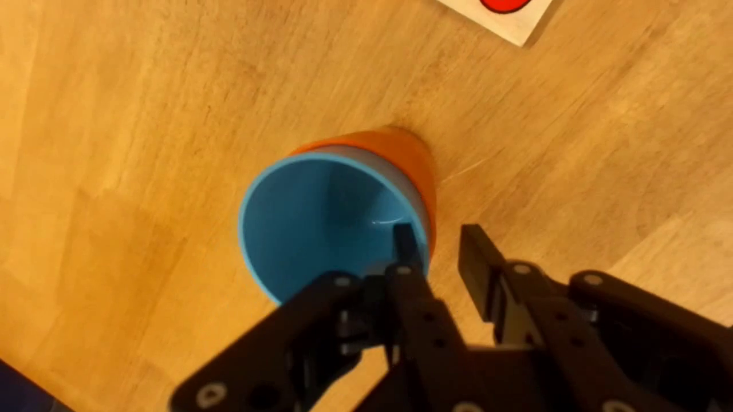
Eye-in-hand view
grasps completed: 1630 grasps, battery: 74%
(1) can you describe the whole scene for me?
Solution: a blue cup sits inside an orange one on a light wooden surface, seen from above. a black gripper comes in from the bottom, with one finger over the cup's opening and the other outside it. at the top edge there's part of a pale wooden piece with a red shape on it.
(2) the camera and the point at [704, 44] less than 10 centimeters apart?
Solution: no
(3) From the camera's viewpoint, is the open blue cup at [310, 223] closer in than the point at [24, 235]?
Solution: yes
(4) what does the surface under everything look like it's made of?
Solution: light brown wood
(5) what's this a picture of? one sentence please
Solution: a black robot gripper reaching over a blue cup nested in an orange one on a wooden surface.
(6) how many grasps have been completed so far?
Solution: 1630 grasps
